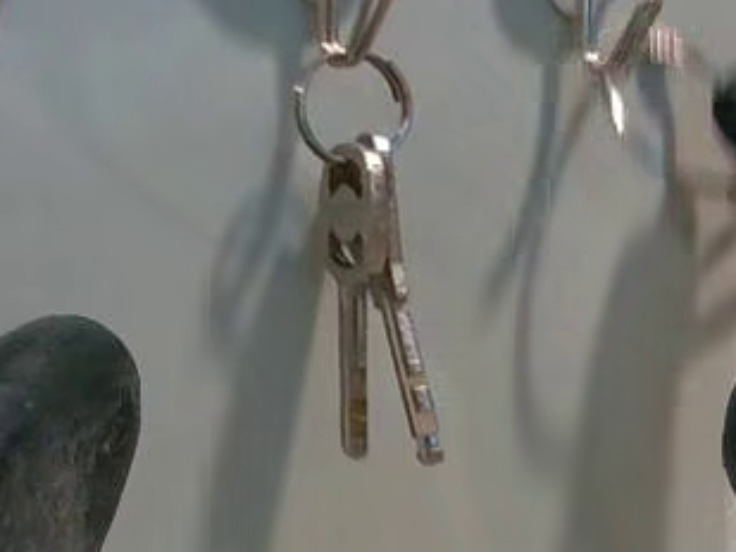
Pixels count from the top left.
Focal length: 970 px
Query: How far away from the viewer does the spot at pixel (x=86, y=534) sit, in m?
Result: 0.088 m.
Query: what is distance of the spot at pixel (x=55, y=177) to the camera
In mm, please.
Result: 161 mm.
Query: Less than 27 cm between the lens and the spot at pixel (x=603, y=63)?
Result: Yes.
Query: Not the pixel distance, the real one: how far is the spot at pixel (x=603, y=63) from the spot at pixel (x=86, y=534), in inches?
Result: 6.6 in.
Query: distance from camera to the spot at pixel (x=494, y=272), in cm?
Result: 21.1 cm.
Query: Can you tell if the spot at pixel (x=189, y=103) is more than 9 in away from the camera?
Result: No.
